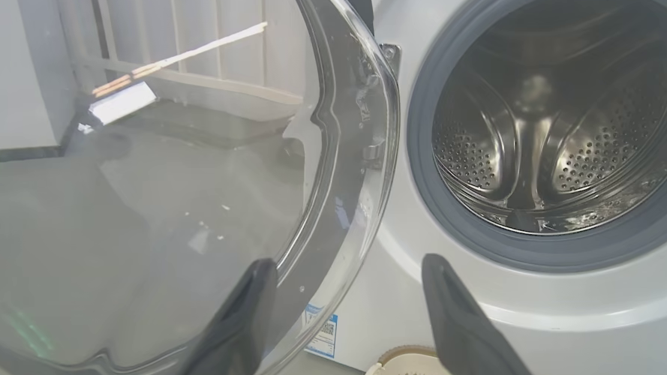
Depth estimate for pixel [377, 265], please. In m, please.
0.491m

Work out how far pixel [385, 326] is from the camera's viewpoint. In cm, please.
53.3cm

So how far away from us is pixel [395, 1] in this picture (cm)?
35.9cm

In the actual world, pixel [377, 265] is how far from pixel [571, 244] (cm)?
23.7cm

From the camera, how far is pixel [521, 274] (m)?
0.438m

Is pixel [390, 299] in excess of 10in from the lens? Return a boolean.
true

